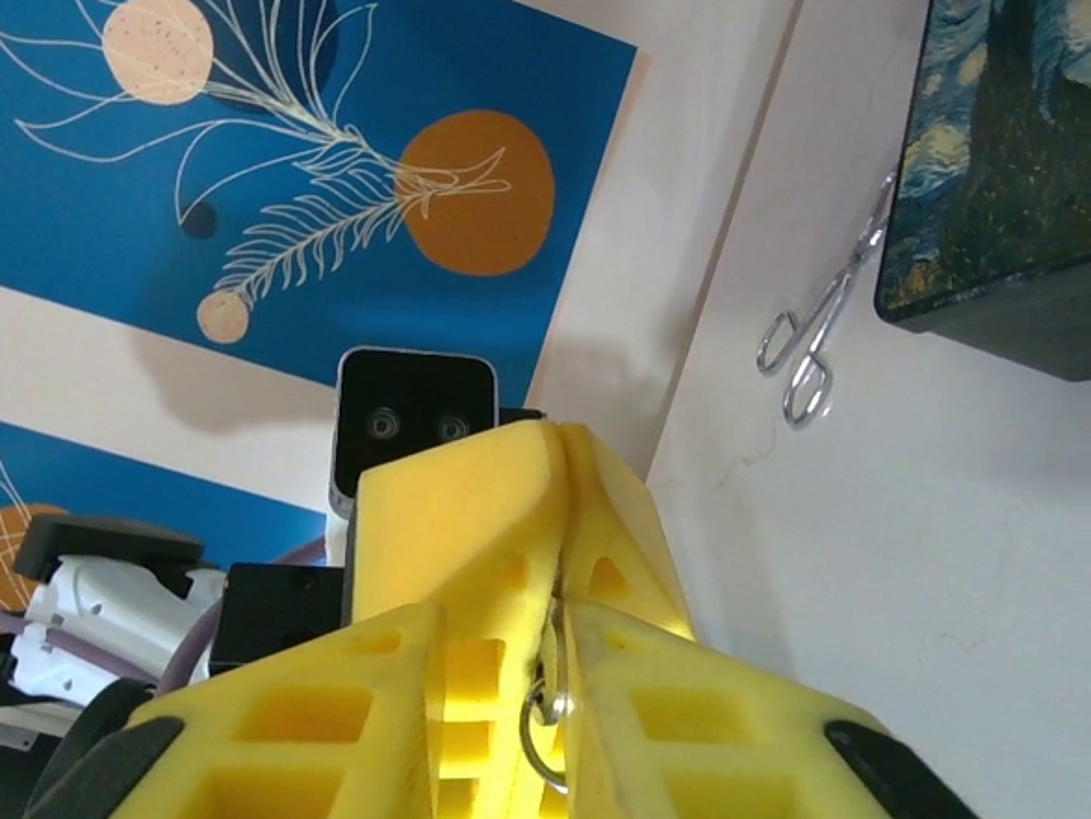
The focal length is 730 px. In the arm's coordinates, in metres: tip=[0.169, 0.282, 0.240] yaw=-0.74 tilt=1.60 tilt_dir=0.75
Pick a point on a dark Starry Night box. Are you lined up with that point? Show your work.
Dark Starry Night box: pixel (986, 268)
Where the gripper would land if lowered vertically: (504, 641)
Offset right in the image ≈ 0.065 m
Offset up in the image ≈ 0.159 m
Image right, in the arm's axes = (cos(yaw), sin(yaw)) = (cos(-0.74), sin(-0.74)) = (0.738, -0.674)
Image up, in the arm's axes = (-sin(yaw), cos(yaw)) = (0.674, 0.738)
Move = offset right * image right + offset up * image up = 0.065 * (0.738, -0.674) + 0.159 * (0.674, 0.738) = (0.155, 0.074) m
Target = tip + move = (0.169, 0.282) + (0.155, 0.074) = (0.324, 0.356) m
Distance to move = sqrt(0.155^2 + 0.074^2) = 0.172 m
Lined up (within 0.02 m)? 0.172 >= 0.02, so no
